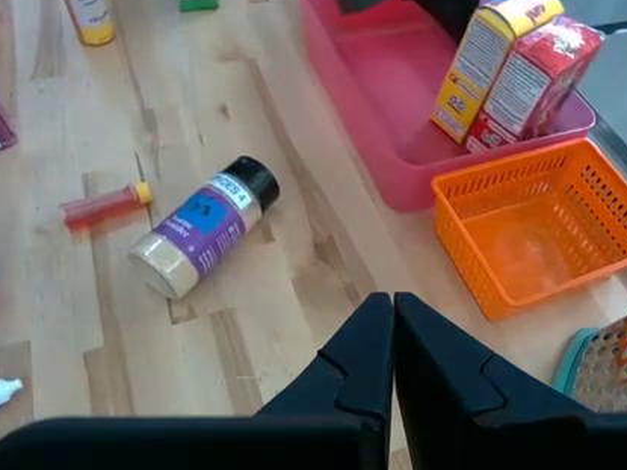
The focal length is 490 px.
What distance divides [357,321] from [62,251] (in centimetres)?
34.4

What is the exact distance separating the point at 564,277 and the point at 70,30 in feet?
1.742

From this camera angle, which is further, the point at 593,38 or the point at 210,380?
the point at 593,38

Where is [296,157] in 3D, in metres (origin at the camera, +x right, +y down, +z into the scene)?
(-0.014, -0.068, 0.438)

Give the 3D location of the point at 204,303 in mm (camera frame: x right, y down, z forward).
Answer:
(-76, 48, 355)

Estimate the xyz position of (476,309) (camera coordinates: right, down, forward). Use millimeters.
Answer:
(123, 55, 359)

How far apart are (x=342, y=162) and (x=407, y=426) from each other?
0.360 m

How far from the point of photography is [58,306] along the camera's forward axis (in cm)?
35.0

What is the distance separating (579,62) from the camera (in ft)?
1.134

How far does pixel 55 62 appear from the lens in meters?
0.493

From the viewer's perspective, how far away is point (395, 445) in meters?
0.304

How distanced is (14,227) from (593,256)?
0.453 m

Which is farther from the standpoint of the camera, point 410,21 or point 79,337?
point 410,21

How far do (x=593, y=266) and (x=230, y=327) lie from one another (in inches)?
11.35

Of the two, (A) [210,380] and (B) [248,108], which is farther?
(B) [248,108]

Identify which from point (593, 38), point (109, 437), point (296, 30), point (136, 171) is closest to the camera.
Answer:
point (109, 437)

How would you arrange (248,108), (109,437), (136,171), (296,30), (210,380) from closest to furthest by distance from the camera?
1. (109,437)
2. (210,380)
3. (136,171)
4. (248,108)
5. (296,30)

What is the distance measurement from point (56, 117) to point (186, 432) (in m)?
0.484

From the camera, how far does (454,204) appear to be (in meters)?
0.385

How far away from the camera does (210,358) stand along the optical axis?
1.092ft

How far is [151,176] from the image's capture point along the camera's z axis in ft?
1.374

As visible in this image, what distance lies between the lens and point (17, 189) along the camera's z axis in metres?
0.404

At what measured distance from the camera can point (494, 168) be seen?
368 mm
